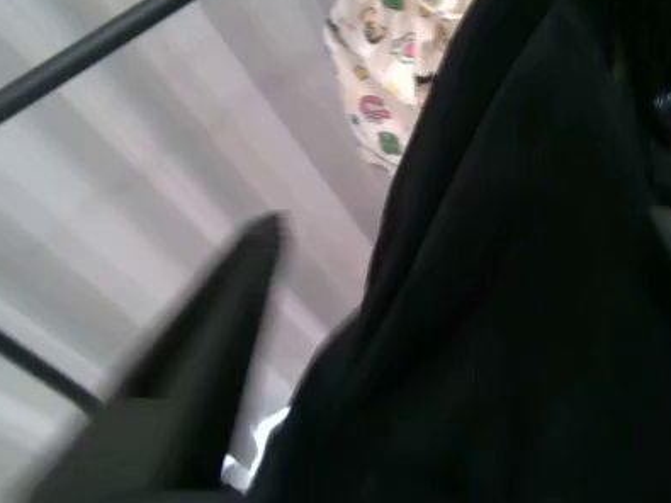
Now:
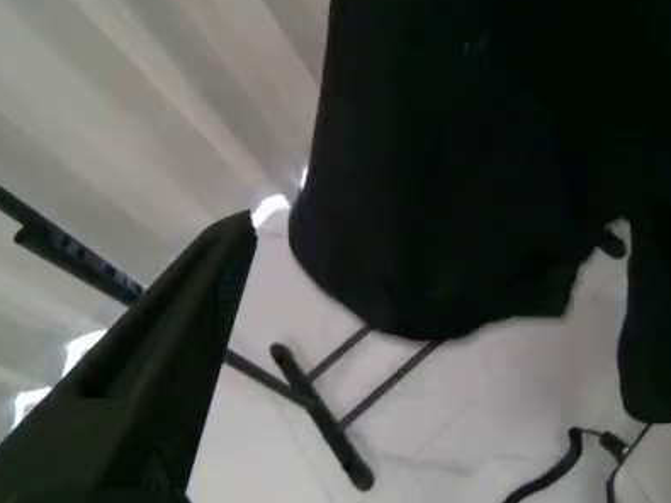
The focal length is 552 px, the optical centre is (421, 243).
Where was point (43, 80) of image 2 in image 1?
[145, 269]
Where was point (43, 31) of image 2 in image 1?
[148, 230]
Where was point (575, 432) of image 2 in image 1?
out of view
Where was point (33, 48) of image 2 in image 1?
[139, 244]
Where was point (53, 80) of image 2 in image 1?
[153, 268]
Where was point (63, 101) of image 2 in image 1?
[160, 284]
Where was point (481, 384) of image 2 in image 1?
out of view
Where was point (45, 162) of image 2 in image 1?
[141, 337]
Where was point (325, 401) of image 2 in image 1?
out of view
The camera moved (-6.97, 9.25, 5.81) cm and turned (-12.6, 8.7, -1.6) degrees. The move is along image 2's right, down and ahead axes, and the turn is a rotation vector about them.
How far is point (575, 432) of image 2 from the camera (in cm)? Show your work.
Same point in image 1: out of view, so can't triangulate
Depth ≈ 101.7 cm
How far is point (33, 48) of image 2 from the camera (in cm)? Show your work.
Same point in image 1: (139, 244)
Lens distortion: too large to triangulate
Depth ≈ 99.1 cm
